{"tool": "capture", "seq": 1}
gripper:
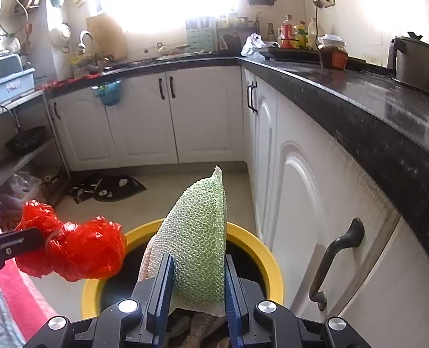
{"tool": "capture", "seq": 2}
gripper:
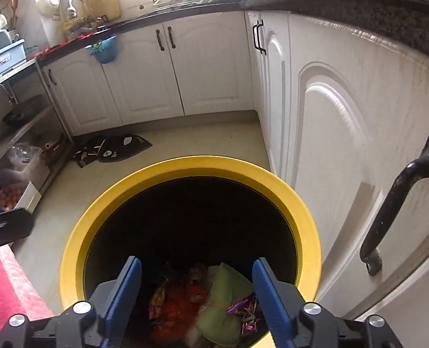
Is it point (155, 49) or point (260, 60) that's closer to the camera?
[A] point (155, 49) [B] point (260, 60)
B
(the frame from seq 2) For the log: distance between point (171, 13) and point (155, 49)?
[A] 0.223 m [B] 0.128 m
A
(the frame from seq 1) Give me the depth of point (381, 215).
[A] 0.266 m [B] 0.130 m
B
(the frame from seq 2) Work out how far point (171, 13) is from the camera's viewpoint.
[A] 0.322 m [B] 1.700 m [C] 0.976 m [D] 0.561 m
C
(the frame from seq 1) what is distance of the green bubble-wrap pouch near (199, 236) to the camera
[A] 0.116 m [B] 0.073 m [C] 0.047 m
A
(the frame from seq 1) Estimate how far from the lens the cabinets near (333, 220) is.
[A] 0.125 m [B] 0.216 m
B
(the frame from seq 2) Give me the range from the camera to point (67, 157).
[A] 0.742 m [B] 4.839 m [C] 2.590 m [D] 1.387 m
D
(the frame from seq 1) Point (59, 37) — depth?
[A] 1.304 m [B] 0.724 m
A
